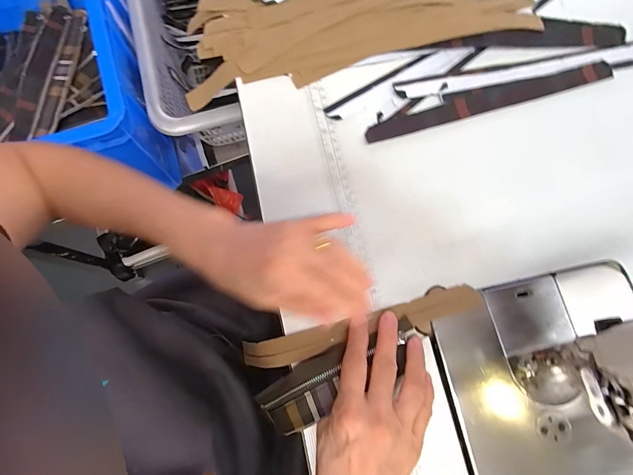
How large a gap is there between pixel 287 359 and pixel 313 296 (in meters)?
0.09

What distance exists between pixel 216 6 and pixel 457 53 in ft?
0.88

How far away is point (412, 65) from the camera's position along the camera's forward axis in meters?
0.34

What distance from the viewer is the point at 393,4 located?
0.35m

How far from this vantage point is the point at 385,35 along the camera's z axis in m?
0.34

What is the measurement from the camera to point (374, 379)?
24.6 cm

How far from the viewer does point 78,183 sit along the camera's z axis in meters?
0.28

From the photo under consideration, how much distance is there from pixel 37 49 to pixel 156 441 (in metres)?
0.58

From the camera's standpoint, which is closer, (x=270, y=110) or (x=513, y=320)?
(x=513, y=320)

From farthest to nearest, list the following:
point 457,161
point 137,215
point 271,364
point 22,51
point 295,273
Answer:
1. point 22,51
2. point 457,161
3. point 271,364
4. point 137,215
5. point 295,273

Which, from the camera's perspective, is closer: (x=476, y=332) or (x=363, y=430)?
(x=363, y=430)

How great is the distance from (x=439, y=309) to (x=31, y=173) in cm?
35.9

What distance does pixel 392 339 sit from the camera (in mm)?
266

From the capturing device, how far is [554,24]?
13.91 inches

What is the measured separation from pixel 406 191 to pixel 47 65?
1.799 feet

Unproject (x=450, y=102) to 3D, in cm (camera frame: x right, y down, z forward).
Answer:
(13.5, -13.7, 33.3)

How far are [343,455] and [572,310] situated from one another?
227 mm

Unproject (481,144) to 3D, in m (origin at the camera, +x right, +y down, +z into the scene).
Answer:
(0.163, -0.092, 0.327)

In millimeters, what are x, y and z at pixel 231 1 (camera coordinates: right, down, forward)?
(-93, -259, 362)

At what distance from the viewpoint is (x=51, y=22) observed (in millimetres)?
498

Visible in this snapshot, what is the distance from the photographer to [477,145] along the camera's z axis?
0.33m

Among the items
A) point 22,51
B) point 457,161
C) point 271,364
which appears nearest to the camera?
point 271,364

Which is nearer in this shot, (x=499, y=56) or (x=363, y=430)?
(x=363, y=430)
